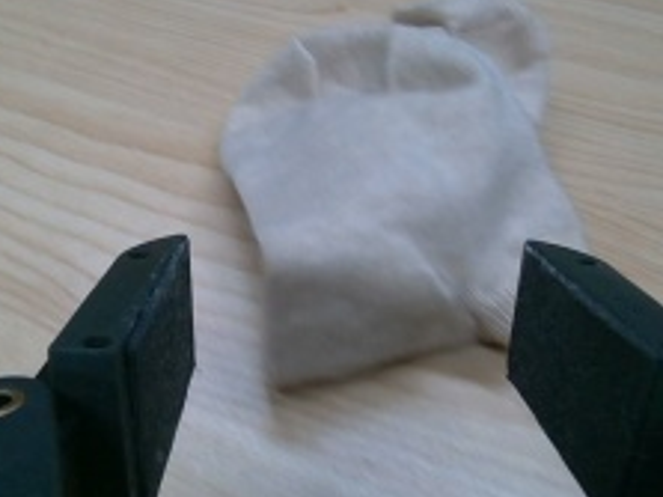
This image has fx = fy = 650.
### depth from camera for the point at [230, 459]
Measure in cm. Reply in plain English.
From the viewpoint of this photo, the point at [230, 459] is 13.8 centimetres away.

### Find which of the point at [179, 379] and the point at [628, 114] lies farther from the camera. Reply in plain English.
Between the point at [179, 379] and the point at [628, 114], the object deeper in the scene is the point at [628, 114].

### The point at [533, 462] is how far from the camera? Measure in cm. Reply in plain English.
The distance from the camera to the point at [533, 462] is 14.1 centimetres.

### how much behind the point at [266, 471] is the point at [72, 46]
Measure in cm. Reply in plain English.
The point at [72, 46] is farther from the camera than the point at [266, 471] by 10.6 centimetres.

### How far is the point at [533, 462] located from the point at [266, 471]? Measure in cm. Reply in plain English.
Measured point to point, the point at [533, 462] and the point at [266, 471] are 5.8 centimetres apart.

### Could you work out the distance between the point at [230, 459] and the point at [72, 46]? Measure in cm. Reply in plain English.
A straight line from the point at [230, 459] to the point at [72, 46] would be 17.9 centimetres long.

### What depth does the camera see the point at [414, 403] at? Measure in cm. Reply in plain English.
The point at [414, 403] sits 14.9 centimetres from the camera.

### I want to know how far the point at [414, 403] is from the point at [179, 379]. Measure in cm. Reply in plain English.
A straight line from the point at [414, 403] to the point at [179, 379] would be 7.0 centimetres long.

